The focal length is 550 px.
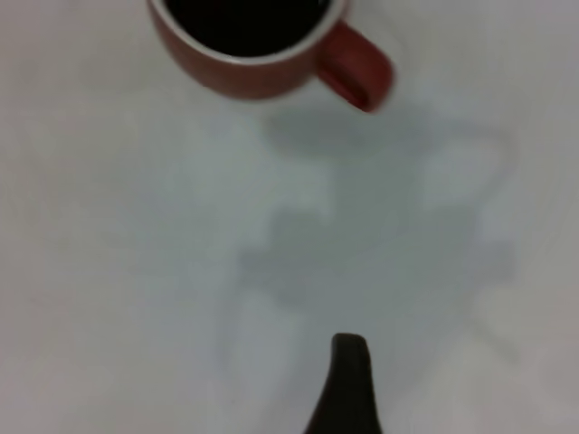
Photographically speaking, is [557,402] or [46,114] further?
[557,402]

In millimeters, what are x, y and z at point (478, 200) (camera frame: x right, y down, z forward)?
(111, -12, 317)

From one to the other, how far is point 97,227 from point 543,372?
27.2cm

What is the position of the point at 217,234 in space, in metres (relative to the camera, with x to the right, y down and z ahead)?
(-0.037, 0.007, 0.307)

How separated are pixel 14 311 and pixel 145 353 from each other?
0.073m

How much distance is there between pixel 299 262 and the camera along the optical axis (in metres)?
0.312

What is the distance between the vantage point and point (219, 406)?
31.7 cm

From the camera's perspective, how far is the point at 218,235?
0.307 m

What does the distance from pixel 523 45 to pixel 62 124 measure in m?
0.257

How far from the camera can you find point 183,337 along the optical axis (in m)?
0.311

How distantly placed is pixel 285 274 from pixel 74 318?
11.9 cm

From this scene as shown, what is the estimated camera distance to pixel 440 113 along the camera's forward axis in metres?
0.311

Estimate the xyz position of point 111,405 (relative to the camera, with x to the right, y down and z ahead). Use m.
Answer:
(-0.097, 0.104, 0.312)

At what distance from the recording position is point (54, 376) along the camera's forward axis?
308mm

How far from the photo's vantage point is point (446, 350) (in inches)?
12.76

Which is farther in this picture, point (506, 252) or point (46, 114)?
point (506, 252)

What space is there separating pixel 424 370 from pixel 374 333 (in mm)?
38

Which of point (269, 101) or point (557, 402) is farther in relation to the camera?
point (557, 402)

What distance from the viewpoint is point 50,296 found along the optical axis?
0.996 ft

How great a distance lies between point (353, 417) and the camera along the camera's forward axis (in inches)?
3.44

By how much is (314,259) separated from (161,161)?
0.101 metres
